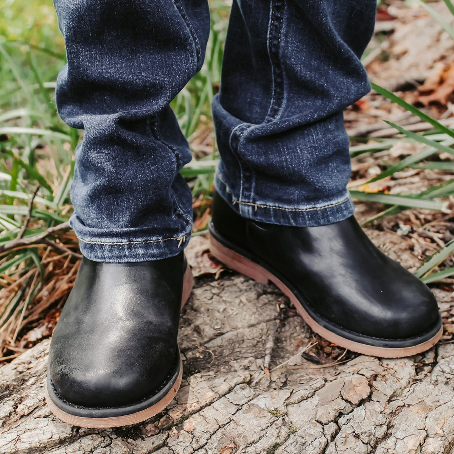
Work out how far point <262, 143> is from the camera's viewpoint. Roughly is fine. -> The depth is 42 cm.
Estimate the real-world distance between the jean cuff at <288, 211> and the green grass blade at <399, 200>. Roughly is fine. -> It's about 12 cm.
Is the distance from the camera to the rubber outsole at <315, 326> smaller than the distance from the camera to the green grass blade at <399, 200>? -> yes
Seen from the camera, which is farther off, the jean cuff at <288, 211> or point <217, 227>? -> Point <217, 227>, by depth.
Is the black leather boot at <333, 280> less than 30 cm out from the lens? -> no
